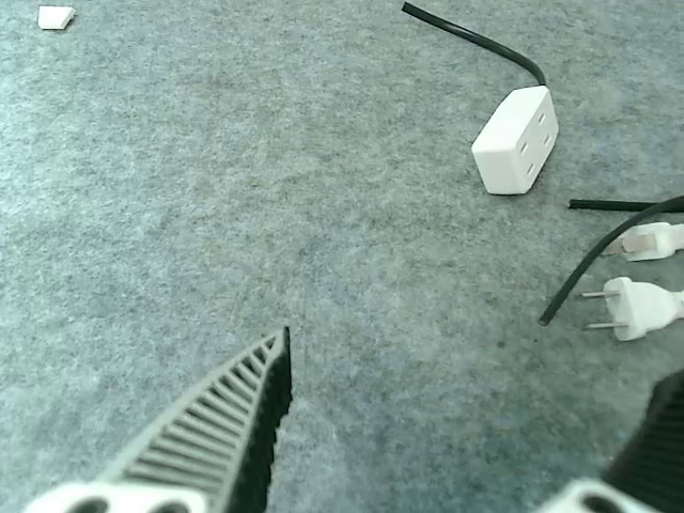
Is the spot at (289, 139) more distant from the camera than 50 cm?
Nope.
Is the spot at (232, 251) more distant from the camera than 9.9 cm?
Yep.
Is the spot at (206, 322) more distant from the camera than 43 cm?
Nope.
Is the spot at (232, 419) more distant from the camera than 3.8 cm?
Yep.
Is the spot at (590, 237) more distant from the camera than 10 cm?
Yep.
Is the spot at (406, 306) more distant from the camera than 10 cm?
Yep.
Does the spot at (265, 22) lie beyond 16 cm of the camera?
Yep.
